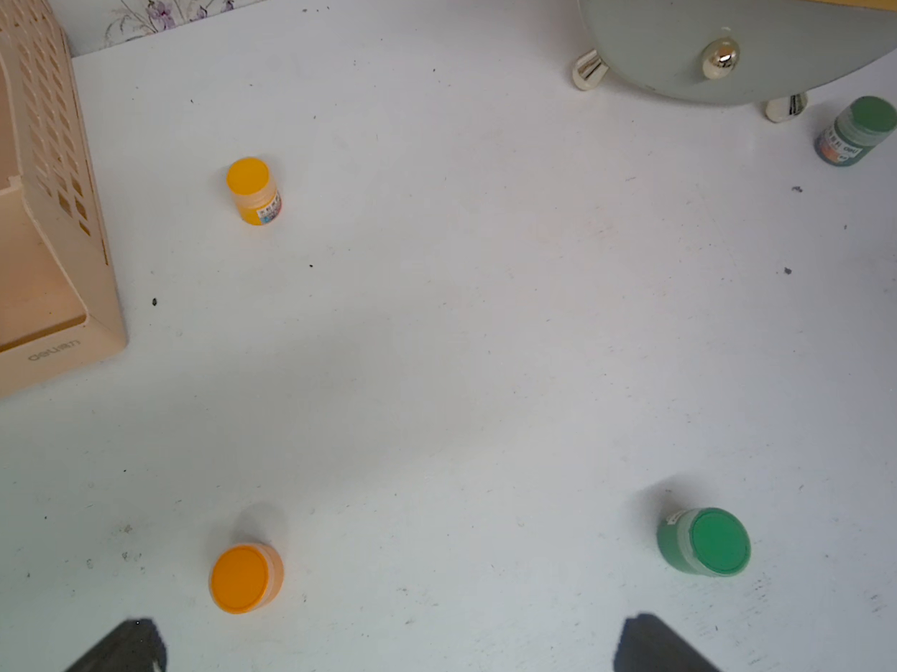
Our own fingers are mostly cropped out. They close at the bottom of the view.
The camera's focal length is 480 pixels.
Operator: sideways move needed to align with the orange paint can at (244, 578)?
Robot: left by 7.8 centimeters
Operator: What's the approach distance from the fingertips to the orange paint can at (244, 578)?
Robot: 12.0 centimeters
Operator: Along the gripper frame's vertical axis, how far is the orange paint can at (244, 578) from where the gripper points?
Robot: down by 12.3 centimeters
